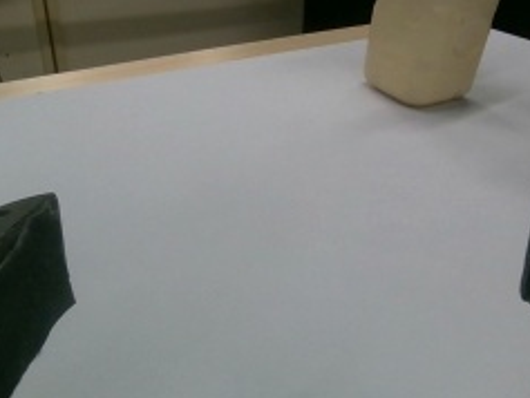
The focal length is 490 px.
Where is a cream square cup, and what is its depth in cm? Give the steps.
Pixel: (432, 16)
Opposite edges: (373, 24), (485, 45)
Span in pixels = √((485 - 373)² + (45 - 24)²) = 114 px
True span ≈ 9.6 cm
Distance = focal length · true span / span in pixels = 490 · 9.6 / 114 = 41.3 cm
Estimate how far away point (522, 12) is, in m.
1.033
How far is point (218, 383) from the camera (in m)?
0.193
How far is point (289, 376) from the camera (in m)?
0.198
